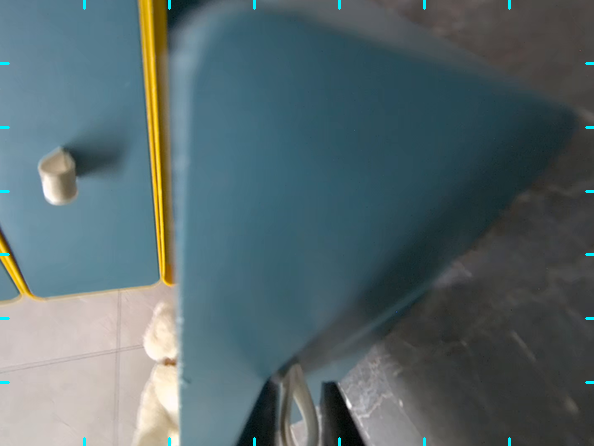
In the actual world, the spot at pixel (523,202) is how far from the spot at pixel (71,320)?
About 694 millimeters.
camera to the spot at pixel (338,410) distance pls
About 78 millimeters.
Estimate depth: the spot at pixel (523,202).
About 62 millimeters.
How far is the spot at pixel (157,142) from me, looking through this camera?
About 137 millimeters.
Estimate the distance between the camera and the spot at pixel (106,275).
About 180 millimeters.
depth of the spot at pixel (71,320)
About 535 millimeters.
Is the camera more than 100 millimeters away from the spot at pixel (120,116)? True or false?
True.
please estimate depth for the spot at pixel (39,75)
About 109 millimeters.
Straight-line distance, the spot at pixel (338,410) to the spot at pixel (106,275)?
About 168 millimeters.
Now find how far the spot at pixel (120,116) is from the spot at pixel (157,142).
About 17 millimeters.
